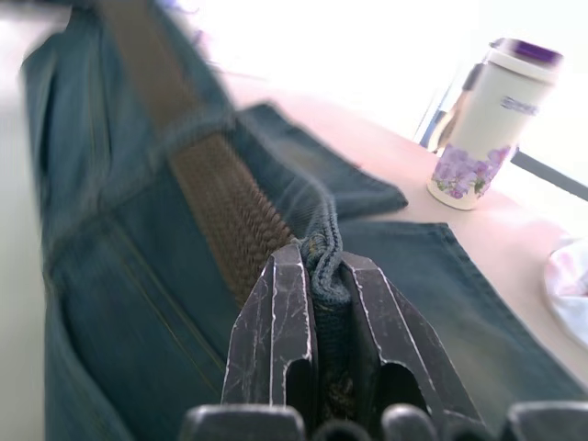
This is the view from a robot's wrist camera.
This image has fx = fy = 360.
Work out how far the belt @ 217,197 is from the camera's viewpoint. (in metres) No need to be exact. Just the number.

0.13

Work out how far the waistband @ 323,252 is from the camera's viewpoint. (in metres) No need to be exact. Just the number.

0.09

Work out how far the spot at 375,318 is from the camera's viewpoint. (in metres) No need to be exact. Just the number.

0.07

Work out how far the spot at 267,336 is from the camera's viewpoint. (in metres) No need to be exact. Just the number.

0.06

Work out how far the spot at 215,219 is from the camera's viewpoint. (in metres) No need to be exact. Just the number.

0.13

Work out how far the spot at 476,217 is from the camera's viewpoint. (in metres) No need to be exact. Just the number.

0.42

